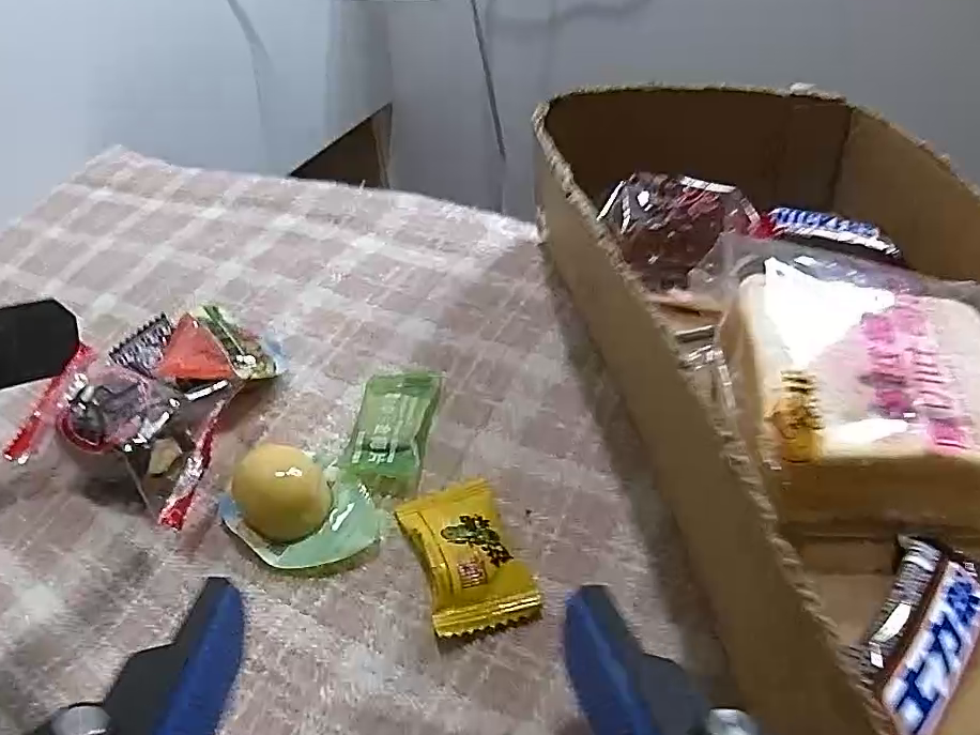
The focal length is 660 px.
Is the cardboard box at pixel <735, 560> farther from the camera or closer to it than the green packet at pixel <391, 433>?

Closer

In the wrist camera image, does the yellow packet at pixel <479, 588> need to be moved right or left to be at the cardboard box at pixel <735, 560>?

Right

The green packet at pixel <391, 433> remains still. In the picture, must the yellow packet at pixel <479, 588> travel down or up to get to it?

Up

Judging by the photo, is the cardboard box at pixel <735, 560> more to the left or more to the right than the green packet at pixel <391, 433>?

Right

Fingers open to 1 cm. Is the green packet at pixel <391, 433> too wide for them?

Yep

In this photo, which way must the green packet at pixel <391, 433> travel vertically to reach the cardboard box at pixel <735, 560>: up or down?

Down

